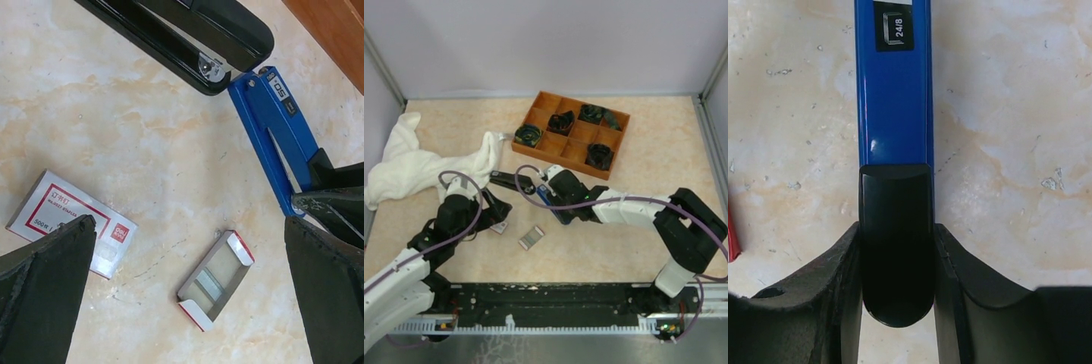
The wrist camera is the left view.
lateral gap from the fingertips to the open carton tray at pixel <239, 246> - right by 4.2 cm
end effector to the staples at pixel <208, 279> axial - 2.7 cm
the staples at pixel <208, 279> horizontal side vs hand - right
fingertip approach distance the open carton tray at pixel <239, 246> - 5.4 cm
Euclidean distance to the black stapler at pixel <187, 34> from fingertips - 12.9 cm
